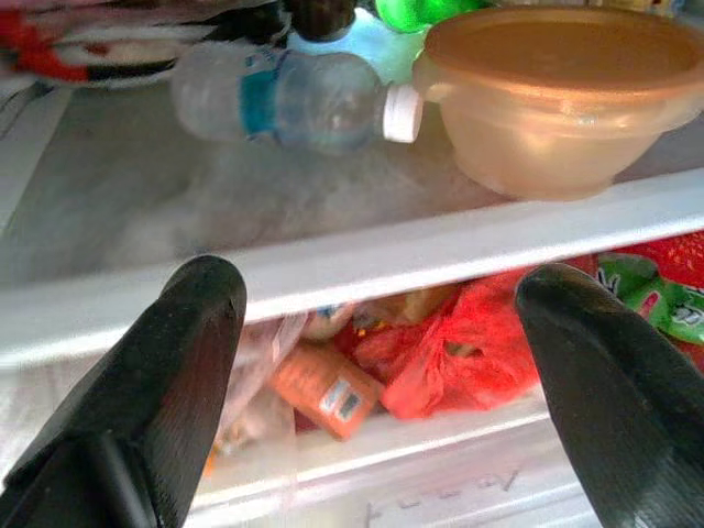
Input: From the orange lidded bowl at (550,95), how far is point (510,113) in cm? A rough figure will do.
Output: 2 cm
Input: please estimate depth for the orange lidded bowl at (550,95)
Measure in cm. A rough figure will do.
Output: 16 cm
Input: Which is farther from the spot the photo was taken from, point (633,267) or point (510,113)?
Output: point (633,267)
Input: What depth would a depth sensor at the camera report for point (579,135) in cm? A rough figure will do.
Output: 17 cm
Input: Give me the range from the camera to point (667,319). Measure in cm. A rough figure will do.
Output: 32 cm
